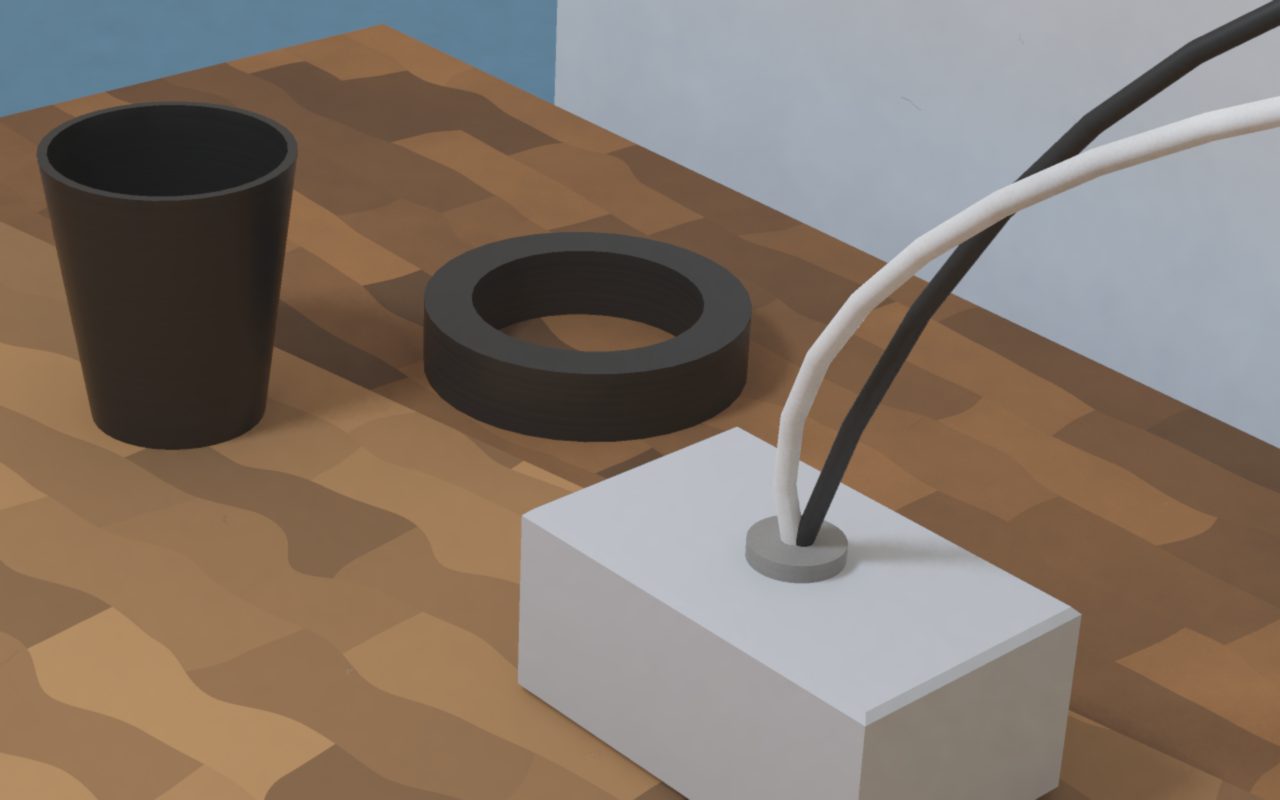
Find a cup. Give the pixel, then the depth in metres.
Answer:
(172, 263), 0.803 metres

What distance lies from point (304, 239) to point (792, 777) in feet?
1.297

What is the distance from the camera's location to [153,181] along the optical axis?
0.863 m

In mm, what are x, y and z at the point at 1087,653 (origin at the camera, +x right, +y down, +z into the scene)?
(124, 70, 764)

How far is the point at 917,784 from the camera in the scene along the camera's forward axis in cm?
65.4

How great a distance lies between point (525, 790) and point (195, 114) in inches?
10.72

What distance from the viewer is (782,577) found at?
0.680m

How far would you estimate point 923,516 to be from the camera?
828mm

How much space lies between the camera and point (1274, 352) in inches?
39.60

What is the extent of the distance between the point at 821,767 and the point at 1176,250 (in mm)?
437

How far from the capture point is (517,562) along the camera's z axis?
791 mm

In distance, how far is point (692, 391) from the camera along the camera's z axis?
0.866m

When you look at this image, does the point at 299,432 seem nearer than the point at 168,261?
No

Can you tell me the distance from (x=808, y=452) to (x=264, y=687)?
210 mm

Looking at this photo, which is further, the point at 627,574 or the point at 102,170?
the point at 102,170

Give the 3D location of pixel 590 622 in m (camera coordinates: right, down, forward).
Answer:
(-0.013, 0.057, 0.699)

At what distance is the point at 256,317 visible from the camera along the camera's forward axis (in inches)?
32.73

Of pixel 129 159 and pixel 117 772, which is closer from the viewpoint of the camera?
pixel 117 772
